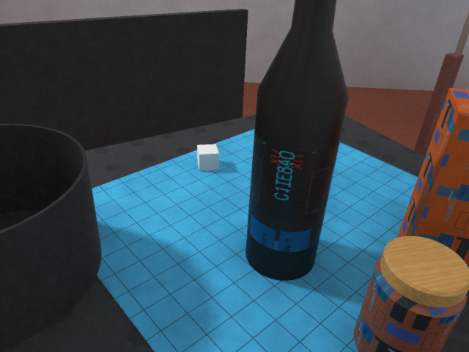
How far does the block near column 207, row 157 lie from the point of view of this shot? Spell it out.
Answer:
five hundred fifty-four millimetres
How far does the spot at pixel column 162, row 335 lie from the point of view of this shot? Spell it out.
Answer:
three hundred thirty-six millimetres
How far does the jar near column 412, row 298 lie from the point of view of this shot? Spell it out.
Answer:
two hundred sixty-four millimetres
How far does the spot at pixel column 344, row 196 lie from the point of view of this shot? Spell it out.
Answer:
five hundred twenty-five millimetres
